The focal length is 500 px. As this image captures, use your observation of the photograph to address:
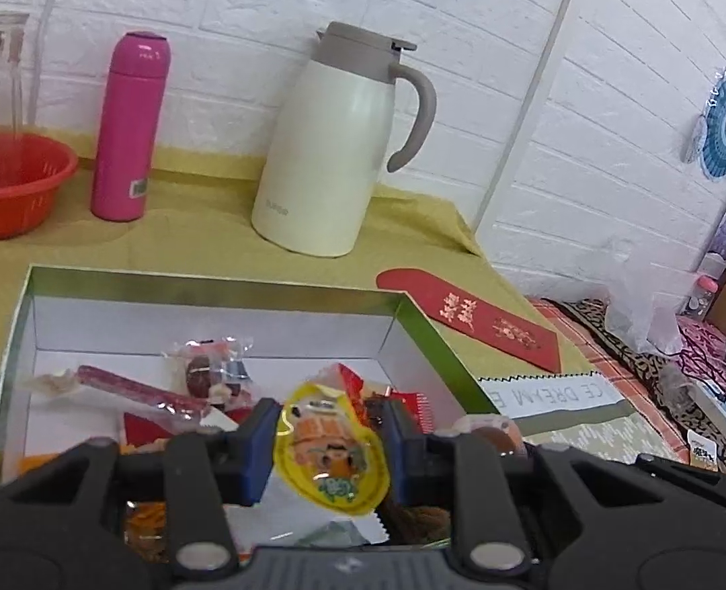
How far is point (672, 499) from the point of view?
6.8cm

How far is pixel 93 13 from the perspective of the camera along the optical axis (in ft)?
1.411

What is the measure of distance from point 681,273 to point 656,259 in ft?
0.565

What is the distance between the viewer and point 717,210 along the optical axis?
1.105 m

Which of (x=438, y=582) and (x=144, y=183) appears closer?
(x=438, y=582)

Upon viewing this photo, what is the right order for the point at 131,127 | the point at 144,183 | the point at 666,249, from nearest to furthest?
the point at 131,127 < the point at 144,183 < the point at 666,249

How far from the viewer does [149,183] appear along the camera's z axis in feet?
1.803

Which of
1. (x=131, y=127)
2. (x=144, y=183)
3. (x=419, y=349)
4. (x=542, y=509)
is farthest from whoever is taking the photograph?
(x=144, y=183)

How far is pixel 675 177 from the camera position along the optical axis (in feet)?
3.118

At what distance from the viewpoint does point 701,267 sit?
1.220 m

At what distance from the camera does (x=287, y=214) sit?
549 mm

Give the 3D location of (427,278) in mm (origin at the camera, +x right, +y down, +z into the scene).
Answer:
(77, -20, 600)

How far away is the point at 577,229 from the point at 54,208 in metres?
0.873

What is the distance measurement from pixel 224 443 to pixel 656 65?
99.5 cm

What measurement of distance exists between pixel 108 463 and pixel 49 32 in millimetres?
553

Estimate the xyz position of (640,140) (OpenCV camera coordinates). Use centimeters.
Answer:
(55.0, -30.2, 84.7)

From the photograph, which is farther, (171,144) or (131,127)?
(171,144)

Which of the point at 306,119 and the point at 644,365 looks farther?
the point at 644,365

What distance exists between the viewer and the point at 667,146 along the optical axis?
886 millimetres

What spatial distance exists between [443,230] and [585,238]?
1.276ft

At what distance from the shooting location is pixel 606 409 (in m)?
0.478

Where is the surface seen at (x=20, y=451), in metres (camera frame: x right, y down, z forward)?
(-0.181, 0.084, 0.210)

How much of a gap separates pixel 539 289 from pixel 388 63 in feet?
2.035
